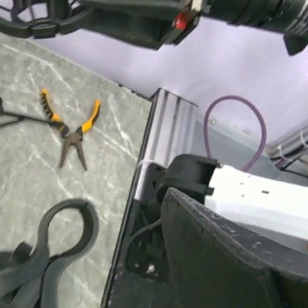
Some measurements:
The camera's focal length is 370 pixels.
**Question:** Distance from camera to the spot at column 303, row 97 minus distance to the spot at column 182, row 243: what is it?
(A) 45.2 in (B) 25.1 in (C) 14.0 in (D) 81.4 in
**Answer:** B

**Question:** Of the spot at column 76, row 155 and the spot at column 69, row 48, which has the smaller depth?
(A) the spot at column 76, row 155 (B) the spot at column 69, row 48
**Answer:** A

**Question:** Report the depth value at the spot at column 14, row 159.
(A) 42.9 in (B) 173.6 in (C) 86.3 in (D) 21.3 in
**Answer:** D

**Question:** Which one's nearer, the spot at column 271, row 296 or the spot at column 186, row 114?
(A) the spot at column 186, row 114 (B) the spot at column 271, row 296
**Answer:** B

